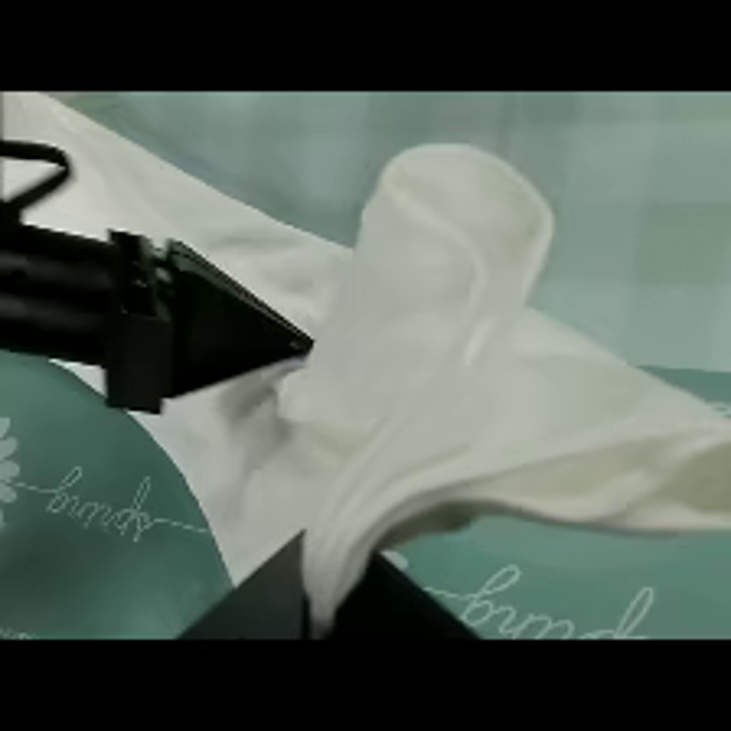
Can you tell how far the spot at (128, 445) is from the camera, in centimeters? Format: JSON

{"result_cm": 51.9}

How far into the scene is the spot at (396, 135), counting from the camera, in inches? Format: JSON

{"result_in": 16.9}

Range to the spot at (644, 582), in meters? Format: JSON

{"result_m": 0.366}

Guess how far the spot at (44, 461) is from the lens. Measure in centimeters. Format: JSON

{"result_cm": 55.6}

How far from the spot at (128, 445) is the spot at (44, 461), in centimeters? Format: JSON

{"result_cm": 8.3}

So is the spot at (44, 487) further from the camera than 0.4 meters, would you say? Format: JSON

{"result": true}

